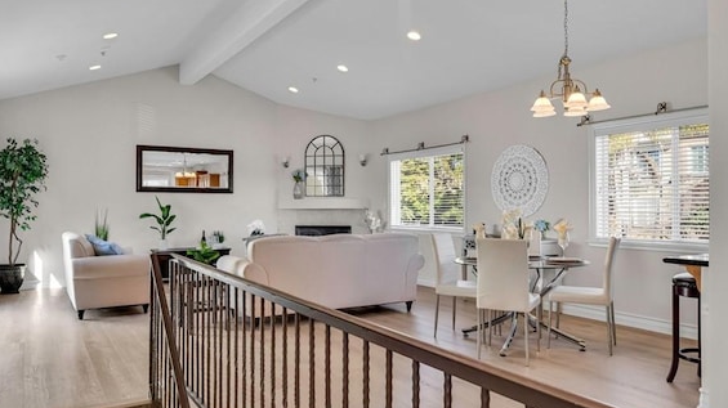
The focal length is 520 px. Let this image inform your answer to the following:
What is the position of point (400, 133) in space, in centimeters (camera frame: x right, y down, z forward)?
(59, -117, 868)

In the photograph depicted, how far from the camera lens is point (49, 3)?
4058 millimetres

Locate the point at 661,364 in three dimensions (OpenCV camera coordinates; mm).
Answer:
(2253, 1220, 4060)

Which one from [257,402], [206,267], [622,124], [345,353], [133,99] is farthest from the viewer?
[133,99]

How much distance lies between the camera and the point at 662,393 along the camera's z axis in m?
3.46

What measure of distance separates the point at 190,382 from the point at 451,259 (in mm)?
3070

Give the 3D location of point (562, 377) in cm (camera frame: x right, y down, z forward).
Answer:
(139, 122, 374)

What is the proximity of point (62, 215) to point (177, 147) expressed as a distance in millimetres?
1922

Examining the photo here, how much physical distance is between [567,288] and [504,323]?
97 centimetres

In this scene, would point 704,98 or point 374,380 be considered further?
point 704,98

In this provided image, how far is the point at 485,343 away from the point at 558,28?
300 cm

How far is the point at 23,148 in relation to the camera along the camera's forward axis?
22.1 ft

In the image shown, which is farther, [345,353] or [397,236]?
[397,236]

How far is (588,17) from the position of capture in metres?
4.69

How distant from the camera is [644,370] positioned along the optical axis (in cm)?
393

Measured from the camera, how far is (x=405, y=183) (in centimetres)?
866

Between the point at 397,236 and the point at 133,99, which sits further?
the point at 133,99

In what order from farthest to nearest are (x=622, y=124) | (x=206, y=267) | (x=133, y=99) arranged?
(x=133, y=99) > (x=622, y=124) > (x=206, y=267)

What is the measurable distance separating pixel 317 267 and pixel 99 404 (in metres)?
2.58

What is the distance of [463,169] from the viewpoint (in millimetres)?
7369

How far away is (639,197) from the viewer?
535 cm

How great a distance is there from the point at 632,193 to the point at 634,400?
270 cm

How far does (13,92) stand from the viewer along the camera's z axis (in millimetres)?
6714
